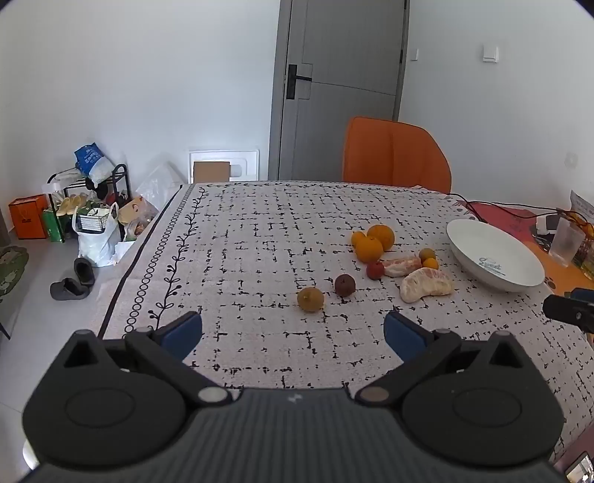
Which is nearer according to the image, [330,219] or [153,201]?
[330,219]

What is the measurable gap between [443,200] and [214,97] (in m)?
1.490

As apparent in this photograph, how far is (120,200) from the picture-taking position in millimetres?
1578

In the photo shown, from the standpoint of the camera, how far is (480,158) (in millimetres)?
1032

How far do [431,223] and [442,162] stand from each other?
558 mm

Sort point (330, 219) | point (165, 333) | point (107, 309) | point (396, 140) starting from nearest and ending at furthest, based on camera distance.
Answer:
point (165, 333), point (107, 309), point (330, 219), point (396, 140)

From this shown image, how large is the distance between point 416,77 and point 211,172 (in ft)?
4.888

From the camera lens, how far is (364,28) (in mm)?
1348

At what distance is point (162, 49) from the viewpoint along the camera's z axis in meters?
1.251

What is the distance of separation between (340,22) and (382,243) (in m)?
1.723

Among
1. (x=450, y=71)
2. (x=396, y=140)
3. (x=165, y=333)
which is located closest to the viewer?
(x=165, y=333)

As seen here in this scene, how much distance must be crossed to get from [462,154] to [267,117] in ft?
3.890

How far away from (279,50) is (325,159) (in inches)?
31.95

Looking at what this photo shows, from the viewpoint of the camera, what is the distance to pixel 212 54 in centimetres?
134.3

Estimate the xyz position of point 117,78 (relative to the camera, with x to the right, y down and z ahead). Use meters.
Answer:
(-1.158, -1.109, 1.271)

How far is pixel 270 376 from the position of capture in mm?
218

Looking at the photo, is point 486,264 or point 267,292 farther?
point 486,264

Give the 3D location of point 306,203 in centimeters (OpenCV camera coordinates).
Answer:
(2.4, -8.7, 53.0)

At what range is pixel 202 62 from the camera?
1.359m

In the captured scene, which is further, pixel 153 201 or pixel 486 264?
pixel 153 201

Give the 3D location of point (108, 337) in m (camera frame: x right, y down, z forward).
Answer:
(-0.188, 0.090, 0.222)

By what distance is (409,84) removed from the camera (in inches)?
59.45

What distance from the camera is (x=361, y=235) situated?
40.1 cm
